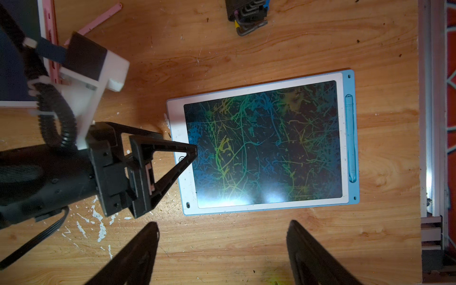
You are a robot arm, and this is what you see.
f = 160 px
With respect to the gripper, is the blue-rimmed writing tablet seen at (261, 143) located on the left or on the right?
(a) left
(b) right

b

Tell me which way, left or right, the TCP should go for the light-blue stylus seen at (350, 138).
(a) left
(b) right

b

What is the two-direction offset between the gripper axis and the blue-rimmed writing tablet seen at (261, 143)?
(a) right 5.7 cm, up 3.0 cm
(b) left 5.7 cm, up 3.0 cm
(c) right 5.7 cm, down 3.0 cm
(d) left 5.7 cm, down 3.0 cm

c

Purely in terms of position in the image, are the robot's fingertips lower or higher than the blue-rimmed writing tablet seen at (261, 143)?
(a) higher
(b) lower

b

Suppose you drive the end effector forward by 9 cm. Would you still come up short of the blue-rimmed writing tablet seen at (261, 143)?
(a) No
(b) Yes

b

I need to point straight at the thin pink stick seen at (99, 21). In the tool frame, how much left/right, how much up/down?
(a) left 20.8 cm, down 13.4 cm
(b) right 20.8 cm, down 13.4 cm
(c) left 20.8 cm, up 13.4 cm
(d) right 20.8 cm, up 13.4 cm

c

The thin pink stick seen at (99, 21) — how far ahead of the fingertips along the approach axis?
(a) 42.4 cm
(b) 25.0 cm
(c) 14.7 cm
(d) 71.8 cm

b

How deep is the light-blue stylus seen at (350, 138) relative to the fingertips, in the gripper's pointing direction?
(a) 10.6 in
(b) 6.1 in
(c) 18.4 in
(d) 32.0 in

b

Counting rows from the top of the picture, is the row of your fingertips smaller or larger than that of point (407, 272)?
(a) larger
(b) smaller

b

